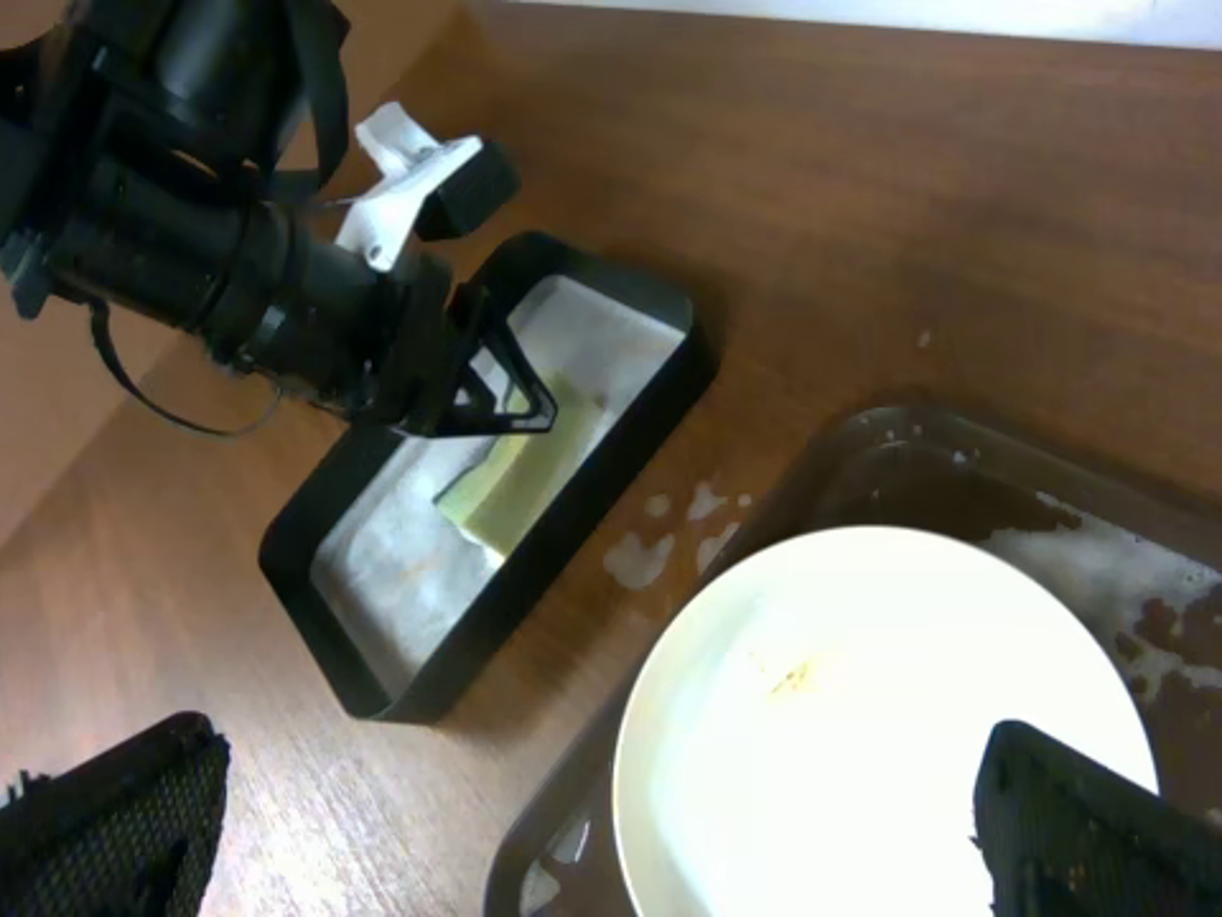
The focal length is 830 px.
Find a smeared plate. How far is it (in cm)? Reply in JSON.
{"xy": [838, 671], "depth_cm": 32.6}
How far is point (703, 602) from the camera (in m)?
0.351
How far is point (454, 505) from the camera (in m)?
0.434
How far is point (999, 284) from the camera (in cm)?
37.9
